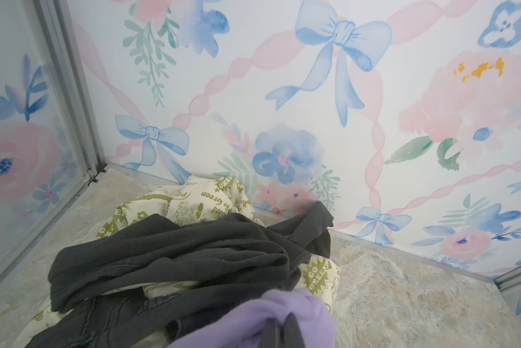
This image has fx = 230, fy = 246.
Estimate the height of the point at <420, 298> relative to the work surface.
The point at <420, 298> is 0.0 cm above the work surface.
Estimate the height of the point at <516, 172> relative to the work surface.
Relative to the work surface, the height of the point at <516, 172> is 29.1 cm.
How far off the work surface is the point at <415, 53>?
Relative to the work surface, the height of the point at <415, 53> is 38.3 cm.
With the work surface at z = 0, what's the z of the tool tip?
The tool tip's height over the work surface is 32.0 cm.
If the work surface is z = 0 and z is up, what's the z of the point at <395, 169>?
The point at <395, 169> is 20.2 cm above the work surface.
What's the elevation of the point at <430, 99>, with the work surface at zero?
Measured up from the work surface, the point at <430, 99> is at 34.0 cm.
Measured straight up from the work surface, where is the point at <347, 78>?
Measured up from the work surface, the point at <347, 78> is at 31.7 cm.
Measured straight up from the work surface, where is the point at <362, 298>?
The point at <362, 298> is 0.0 cm above the work surface.
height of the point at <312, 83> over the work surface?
The point at <312, 83> is 28.9 cm above the work surface.
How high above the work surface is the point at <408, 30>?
The point at <408, 30> is 40.1 cm above the work surface.
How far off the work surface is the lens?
The lens's height over the work surface is 41.8 cm.
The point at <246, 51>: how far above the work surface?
Relative to the work surface, the height of the point at <246, 51> is 29.5 cm.
